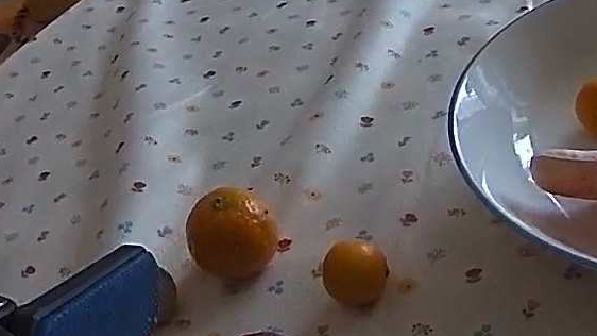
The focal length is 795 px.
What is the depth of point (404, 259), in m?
0.31
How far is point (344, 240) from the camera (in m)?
0.33
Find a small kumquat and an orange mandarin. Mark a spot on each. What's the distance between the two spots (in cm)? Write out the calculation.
Small kumquat: at (355, 272), depth ≈ 28.8 cm
Orange mandarin: at (230, 232), depth ≈ 30.6 cm
Offset in the image plane ≈ 5.2 cm
Depth offset = 30.6 − 28.8 = 1.8 cm
Total distance = √(offset in the image plane² + depth offset²) = √(5.2² + 1.8²) = 5.5 cm
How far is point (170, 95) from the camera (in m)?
0.45
